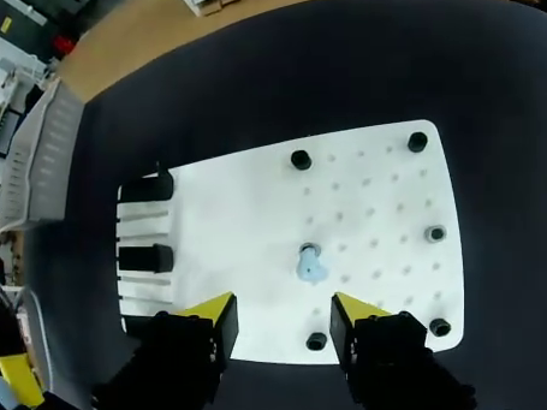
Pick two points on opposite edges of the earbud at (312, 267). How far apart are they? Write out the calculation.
Actual size ≈ 2.6 cm
Endpoints: (312, 243), (312, 283)
Size in the image = 283 - 243 = 40 px
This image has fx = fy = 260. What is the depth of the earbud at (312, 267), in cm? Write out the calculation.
Depth = focal length · actual size / size in the image = 260 · 2.6 / 40 = 16.9 cm
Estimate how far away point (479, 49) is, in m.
0.16
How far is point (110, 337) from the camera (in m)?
0.21
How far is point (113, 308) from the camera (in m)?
0.21
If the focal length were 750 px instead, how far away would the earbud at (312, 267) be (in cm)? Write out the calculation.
Depth = focal length · actual size / size in the image = 750 · 2.6 / 40 = 48.8 cm
